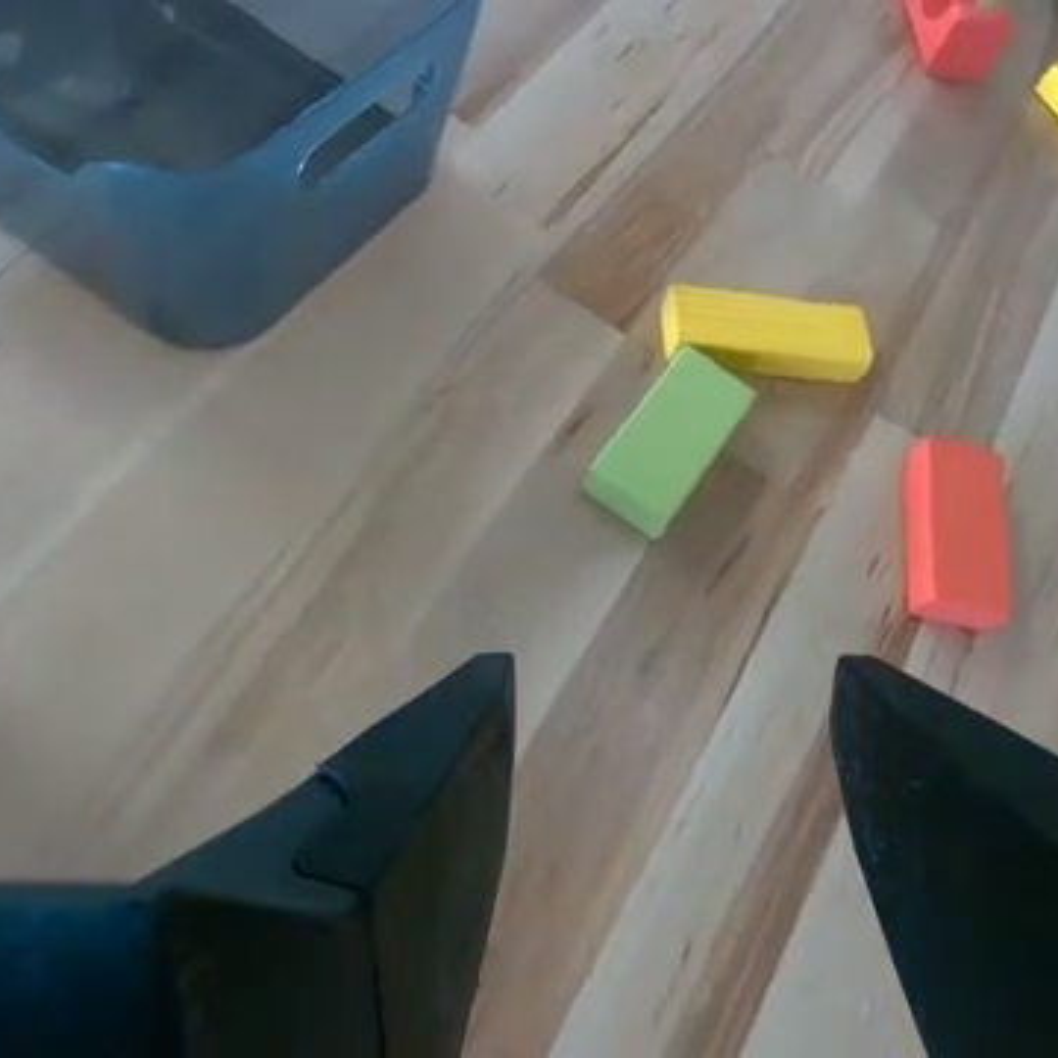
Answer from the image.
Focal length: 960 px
How wide is the yellow bar at pixel (765,330), so I know how far to open the claw (mm)? Return JSON.
Answer:
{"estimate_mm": 28}
How far apart, point to point, are the yellow bar at pixel (765,330) and the red bar at pixel (950,530) (mm)? Return JSON.
Answer:
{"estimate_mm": 90}
Can you tell how far the green bar at pixel (671,439) is from the camera (mm)? Return JSON.
Answer:
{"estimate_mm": 296}
The yellow bar at pixel (765,330) — how long is it (mm)? Return JSON.
Answer:
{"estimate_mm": 76}
